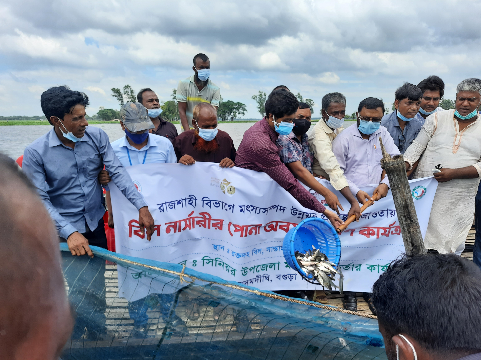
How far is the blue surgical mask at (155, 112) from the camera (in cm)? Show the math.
Edges: (147, 113), (162, 111)
Actual span ≈ 10.9 cm
Span in pixels = √((162 − 147)² + (113 − 111)²) = 15 px
Focal length ≈ 330 px
Distance from the camera = focal length × actual span ÷ span in pixels = 330 × 10.9 ÷ 15 = 239.8 cm
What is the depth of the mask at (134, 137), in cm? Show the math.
Edges: (124, 131), (148, 133)
Actual span ≈ 13.8 cm
Span in pixels = √((148 − 124)² + (133 − 131)²) = 24 px
Distance from the camera = focal length × actual span ÷ span in pixels = 330 × 13.8 ÷ 24 = 189.8 cm
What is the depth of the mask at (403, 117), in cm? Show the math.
Edges: (397, 110), (412, 119)
Actual span ≈ 10.9 cm
Span in pixels = √((412 − 397)² + (119 − 110)²) = 17 px
Distance from the camera = focal length × actual span ÷ span in pixels = 330 × 10.9 ÷ 17 = 211.6 cm
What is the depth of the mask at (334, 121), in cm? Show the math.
Edges: (324, 121), (344, 121)
Actual span ≈ 12.7 cm
Span in pixels = 344 − 324 = 20 px
Distance from the camera = focal length × actual span ÷ span in pixels = 330 × 12.7 ÷ 20 = 209.6 cm
